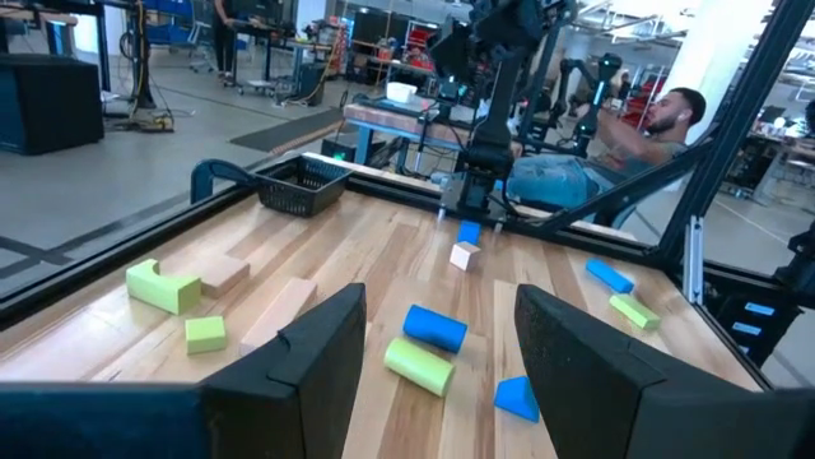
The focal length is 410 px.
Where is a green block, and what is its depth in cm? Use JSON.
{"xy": [168, 292], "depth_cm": 38.5}
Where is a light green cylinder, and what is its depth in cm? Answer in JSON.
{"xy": [425, 369], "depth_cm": 36.7}
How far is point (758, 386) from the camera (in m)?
0.479
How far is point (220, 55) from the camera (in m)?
4.836
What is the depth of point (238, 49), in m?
5.082
